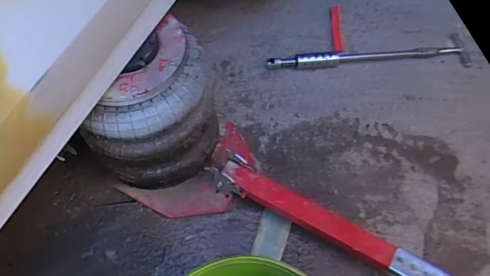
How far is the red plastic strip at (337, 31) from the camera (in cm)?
94.7
